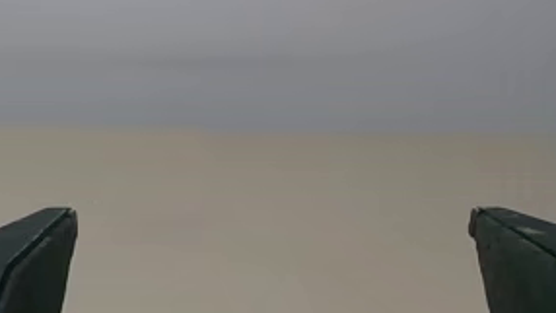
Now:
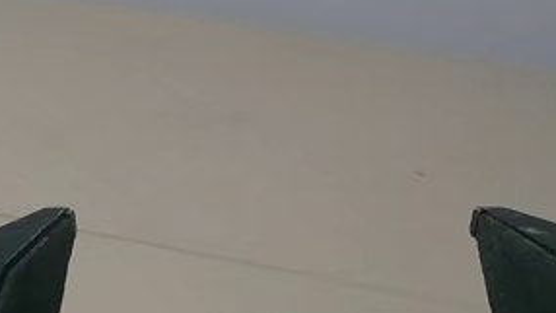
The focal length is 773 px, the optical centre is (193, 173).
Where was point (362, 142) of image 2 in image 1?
[333, 228]
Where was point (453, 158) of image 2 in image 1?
[423, 231]
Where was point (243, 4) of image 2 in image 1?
[188, 110]
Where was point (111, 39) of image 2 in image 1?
[68, 158]
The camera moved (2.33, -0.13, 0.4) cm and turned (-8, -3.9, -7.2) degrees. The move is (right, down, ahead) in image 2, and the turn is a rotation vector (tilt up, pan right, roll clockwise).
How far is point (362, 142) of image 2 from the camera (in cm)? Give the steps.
Match in image 1: (333, 228)
Lens distortion: small
With the camera's turn undone = (333, 228) rotated by (8, 3.9, 7.2) degrees = (386, 141)
Disparity in x = 386 - 362 = 24 px
Pixels from centre = 386 - 193 = 193 px
Depth = (focal length * move right - pixels from centre * move ahead) / disparity = (773 * 2.33 - 193 * 0.4) / 24 = (1801.09 - 77.2) / 24 = 1723.89 / 24 = 71.8 cm
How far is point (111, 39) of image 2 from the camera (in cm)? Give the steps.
Match in image 1: (68, 158)
Lens distortion: small
With the camera's turn undone = (68, 158) rotated by (8, 3.9, 7.2) degrees = (130, 37)
Disparity in x = 130 - 111 = 19 px
Pixels from centre = 130 - 193 = -63 px
Depth = (focal length * move right - pixels from centre * move ahead) / disparity = (773 * 2.33 - (-63) * 0.4) / 19 = (1801.09 - (-25.2)) / 19 = 1826.29 / 19 = 96.1 cm
